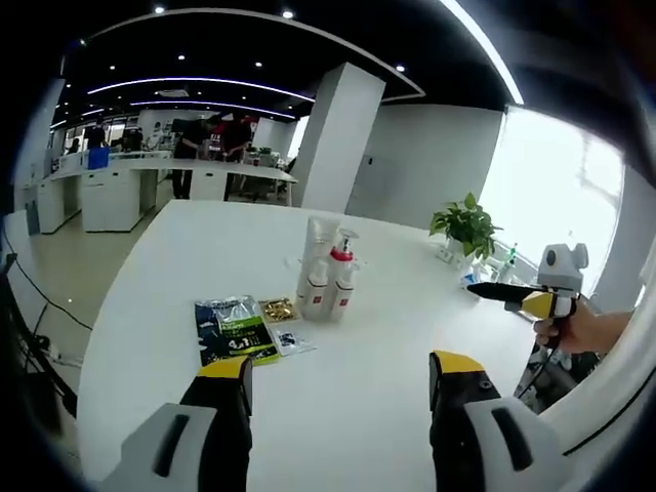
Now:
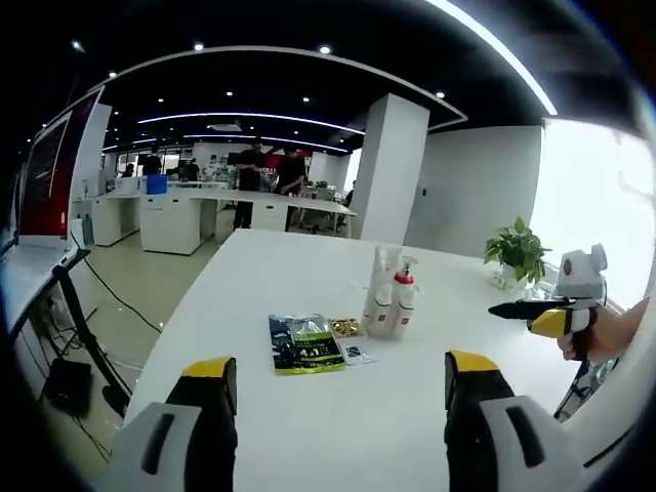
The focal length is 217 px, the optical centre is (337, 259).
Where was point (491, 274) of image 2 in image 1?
[436, 246]
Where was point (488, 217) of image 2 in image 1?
[435, 191]
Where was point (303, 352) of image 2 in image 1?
[232, 343]
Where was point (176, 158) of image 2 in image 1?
[122, 128]
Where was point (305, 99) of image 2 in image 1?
[258, 64]
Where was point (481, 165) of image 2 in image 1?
[432, 140]
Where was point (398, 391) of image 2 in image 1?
[339, 383]
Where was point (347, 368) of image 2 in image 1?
[281, 360]
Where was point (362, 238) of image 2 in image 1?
[303, 206]
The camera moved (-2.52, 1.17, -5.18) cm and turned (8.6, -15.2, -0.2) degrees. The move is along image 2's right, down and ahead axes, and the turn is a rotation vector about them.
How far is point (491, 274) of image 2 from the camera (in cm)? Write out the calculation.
Same point in image 1: (436, 246)
Lens distortion: too large to triangulate
Estimated depth ≈ 110.6 cm
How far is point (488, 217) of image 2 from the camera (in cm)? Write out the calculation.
Same point in image 1: (435, 191)
Lens distortion: too large to triangulate
Estimated depth ≈ 225.1 cm
